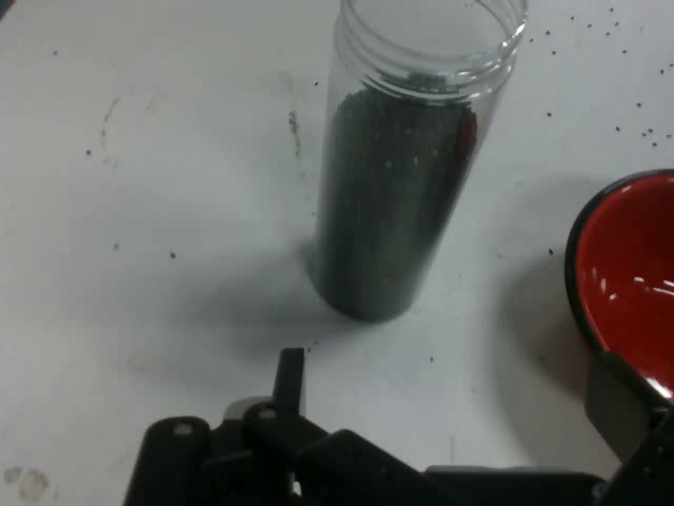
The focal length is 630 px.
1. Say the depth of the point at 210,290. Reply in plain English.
In this image, the depth of the point at 210,290 is roughly 0.345 meters.
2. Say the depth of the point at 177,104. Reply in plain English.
In this image, the depth of the point at 177,104 is roughly 0.413 meters.
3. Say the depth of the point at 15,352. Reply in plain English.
In this image, the depth of the point at 15,352 is roughly 0.317 meters.
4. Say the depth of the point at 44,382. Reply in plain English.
In this image, the depth of the point at 44,382 is roughly 0.311 meters.
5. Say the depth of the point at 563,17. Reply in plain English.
In this image, the depth of the point at 563,17 is roughly 0.494 meters.
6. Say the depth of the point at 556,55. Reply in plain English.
In this image, the depth of the point at 556,55 is roughly 0.471 meters.
